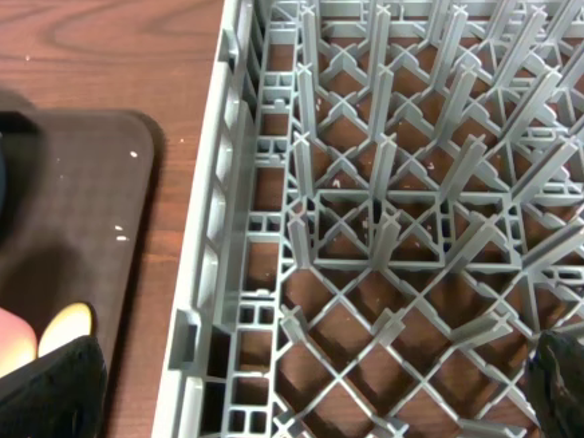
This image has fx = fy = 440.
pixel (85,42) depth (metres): 0.43
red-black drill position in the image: Can't see any red-black drill.
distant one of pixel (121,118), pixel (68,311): pixel (121,118)
